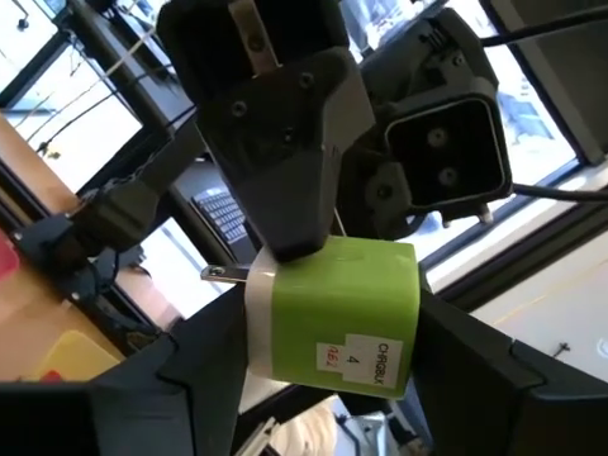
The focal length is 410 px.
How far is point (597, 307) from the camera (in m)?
2.706
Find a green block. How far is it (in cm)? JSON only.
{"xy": [336, 312], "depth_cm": 9.4}
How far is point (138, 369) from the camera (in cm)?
6.2
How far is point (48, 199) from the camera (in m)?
0.650
